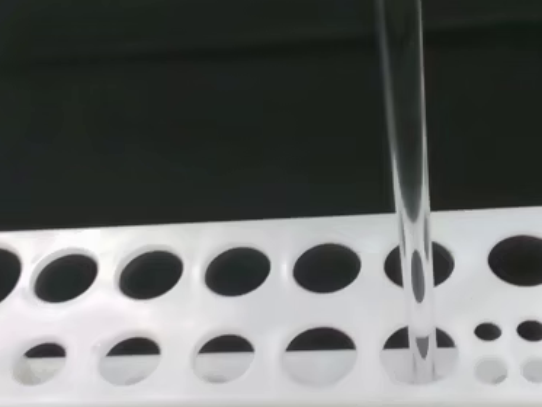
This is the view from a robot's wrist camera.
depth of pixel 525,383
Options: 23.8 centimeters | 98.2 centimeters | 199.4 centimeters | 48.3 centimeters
23.8 centimeters
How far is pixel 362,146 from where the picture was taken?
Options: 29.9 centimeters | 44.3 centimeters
44.3 centimeters
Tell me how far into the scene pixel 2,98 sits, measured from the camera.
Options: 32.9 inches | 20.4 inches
20.4 inches
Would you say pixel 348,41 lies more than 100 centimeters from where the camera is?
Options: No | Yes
No
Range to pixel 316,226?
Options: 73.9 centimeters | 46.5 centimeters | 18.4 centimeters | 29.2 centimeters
29.2 centimeters
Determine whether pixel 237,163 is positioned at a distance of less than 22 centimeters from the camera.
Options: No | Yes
No
